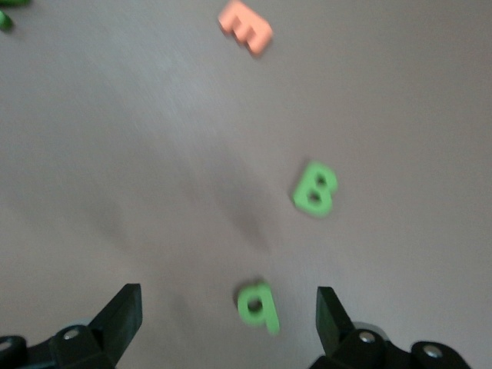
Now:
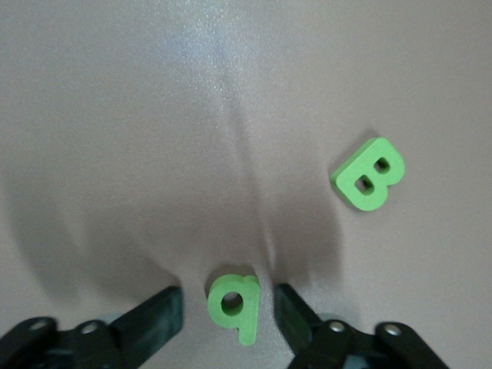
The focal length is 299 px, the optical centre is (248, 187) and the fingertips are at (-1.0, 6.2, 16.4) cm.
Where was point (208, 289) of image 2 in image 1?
[236, 300]
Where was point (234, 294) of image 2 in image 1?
[254, 298]
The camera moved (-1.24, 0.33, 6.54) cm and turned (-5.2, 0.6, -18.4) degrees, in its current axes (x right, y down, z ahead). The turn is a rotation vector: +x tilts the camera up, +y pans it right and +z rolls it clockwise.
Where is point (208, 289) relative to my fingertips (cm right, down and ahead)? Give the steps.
Match in image 1: (236, 300)
Lens distortion: small
With the camera's turn undone = (236, 300) rotated by (5.2, -0.6, 18.4) degrees = (203, 261)
Shift in y = 261 - 289 = -28 px
Pixels from centre = 261 - 187 = 74 px
Depth = (focal length × move down - pixels from centre × move ahead) / shift = (299 × 0.33 - 74 × 6.54) / (-28) = (98.67 - 483.96) / (-28) = -385.29 / (-28) = 13.8 cm
Right of the camera = (x - centre x) × depth / focal length = (208 - 248) × 13.8 / 299 = -1.8 cm
Down from the camera = (y - centre y) × depth / focal length = (289 - 187) × 13.8 / 299 = 4.7 cm
From the fingertips = (right, down, depth) - fingertips = (-1.8, 4.7, 13.8) - (-1.0, 6.2, 16.4) = (-0.8, -1.5, -2.6) cm
Would the fingertips close on that exact spot? maybe
